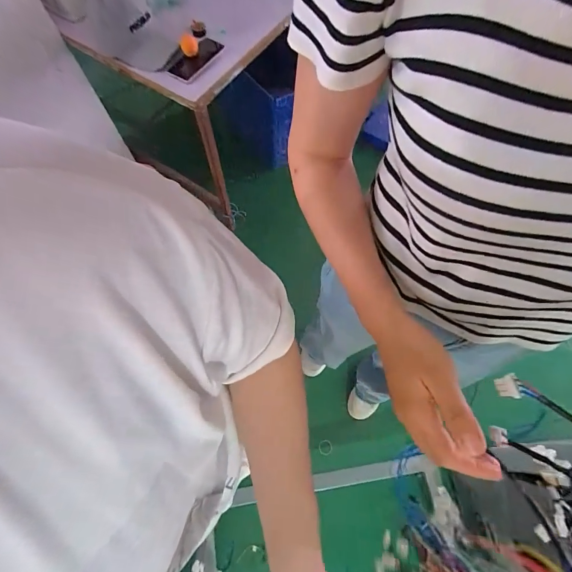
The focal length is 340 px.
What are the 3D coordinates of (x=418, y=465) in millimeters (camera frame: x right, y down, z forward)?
(425, 576, 1083)

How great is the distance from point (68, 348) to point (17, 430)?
37 mm

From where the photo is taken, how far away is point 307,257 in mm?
1052

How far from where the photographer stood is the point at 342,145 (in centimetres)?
36.6

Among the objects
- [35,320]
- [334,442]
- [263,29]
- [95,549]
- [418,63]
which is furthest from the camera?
[334,442]

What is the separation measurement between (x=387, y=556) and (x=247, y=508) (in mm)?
853

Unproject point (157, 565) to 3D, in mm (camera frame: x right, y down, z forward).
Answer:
(-75, 165, 198)

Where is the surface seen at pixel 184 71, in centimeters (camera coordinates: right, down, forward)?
(-26.0, -55.2, 86.6)

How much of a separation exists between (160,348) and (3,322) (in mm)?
65

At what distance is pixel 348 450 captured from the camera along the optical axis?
3.839 ft

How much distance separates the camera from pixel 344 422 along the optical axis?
121.0cm

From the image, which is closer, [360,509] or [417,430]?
[417,430]

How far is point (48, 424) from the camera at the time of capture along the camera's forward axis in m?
0.14

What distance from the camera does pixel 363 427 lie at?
46.75 inches

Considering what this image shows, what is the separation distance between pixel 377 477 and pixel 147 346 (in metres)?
1.11

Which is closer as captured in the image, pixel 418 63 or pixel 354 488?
pixel 418 63

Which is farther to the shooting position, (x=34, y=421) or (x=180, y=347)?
(x=180, y=347)

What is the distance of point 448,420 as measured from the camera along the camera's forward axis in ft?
0.90

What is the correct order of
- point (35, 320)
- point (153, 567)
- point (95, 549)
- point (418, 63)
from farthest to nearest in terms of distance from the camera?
1. point (418, 63)
2. point (153, 567)
3. point (95, 549)
4. point (35, 320)

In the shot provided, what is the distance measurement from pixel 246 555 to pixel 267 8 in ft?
5.44

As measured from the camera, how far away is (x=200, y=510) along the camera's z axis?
307 mm

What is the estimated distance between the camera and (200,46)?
0.85 meters

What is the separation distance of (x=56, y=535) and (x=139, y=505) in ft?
0.12
